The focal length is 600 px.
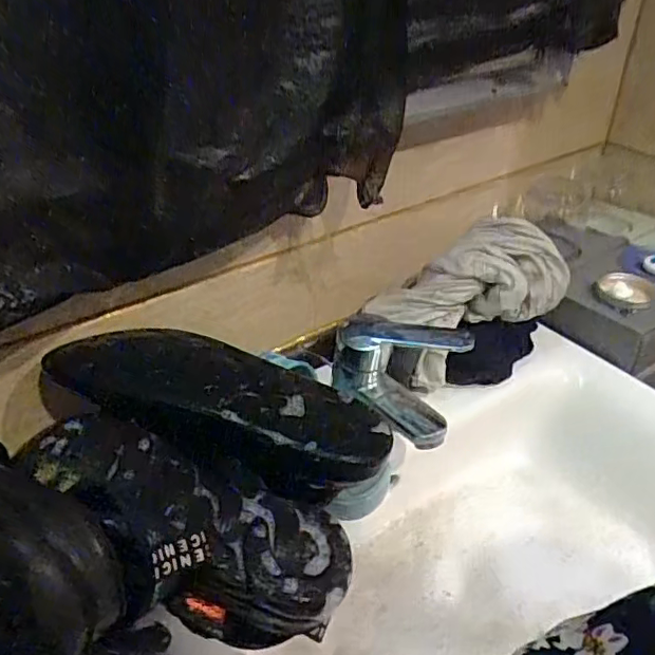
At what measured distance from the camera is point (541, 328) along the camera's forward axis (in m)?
0.624

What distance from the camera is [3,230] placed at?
0.391m

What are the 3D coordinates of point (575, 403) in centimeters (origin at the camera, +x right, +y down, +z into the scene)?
(24.8, 7.6, 59.6)

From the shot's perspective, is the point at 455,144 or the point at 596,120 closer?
the point at 455,144

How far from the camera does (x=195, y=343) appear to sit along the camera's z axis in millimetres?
490

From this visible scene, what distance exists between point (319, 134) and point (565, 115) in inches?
16.79

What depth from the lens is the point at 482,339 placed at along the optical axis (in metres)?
0.583

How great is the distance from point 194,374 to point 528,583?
13.08 inches

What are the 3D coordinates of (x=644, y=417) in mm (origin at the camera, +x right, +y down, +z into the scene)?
(307, 87, 576)

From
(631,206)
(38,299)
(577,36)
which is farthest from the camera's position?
(631,206)

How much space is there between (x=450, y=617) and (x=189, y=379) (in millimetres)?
286

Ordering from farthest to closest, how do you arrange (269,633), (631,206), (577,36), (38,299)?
(631,206) > (577,36) > (38,299) > (269,633)

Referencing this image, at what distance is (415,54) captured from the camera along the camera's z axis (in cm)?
50.3

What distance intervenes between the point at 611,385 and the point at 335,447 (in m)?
0.349

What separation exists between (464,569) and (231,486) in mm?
249

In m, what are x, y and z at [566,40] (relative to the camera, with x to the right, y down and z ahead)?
(0.244, -0.293, 0.608)

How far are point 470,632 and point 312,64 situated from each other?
453mm

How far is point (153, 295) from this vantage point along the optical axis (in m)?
0.537

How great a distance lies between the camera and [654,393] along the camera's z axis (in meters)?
0.589

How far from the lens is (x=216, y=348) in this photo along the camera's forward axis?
48.6 centimetres

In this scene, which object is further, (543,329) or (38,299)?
(543,329)

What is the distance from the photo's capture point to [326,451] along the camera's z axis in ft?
1.277

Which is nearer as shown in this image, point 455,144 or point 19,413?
point 19,413
